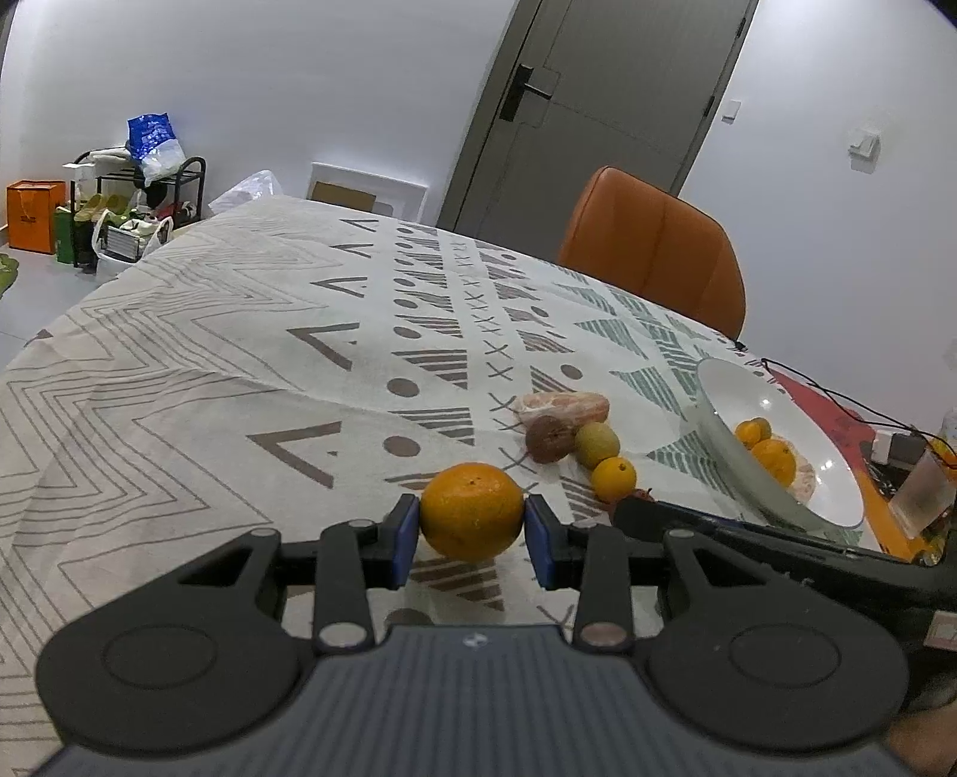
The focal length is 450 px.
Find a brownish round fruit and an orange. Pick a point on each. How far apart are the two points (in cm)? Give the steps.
Brownish round fruit: at (549, 438), depth ≈ 23.1 cm
Orange: at (470, 511), depth ≈ 13.8 cm
Gap across the image ≈ 4.4 cm
Depth gap = 23.1 - 13.8 = 9.3 cm
Total distance = sqrt(gap across the image^2 + depth gap^2) = sqrt(4.4^2 + 9.3^2) = 10.3 cm
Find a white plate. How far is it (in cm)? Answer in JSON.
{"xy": [733, 397], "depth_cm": 36.7}
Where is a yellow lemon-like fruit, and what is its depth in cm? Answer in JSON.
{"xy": [613, 479], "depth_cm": 21.9}
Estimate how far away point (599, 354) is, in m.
0.37
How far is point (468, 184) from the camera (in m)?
1.53
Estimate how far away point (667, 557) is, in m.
0.09
